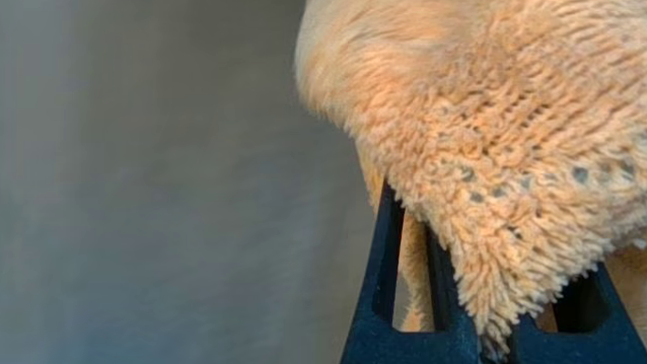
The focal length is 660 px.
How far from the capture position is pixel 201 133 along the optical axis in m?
0.291

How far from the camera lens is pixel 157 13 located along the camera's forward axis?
0.944 ft

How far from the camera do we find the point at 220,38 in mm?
260

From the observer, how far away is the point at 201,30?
267 millimetres

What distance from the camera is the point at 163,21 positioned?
28.6cm

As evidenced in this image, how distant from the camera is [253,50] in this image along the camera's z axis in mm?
248

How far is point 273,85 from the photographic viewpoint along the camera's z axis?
0.810 feet

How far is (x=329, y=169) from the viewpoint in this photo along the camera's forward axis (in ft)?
0.774
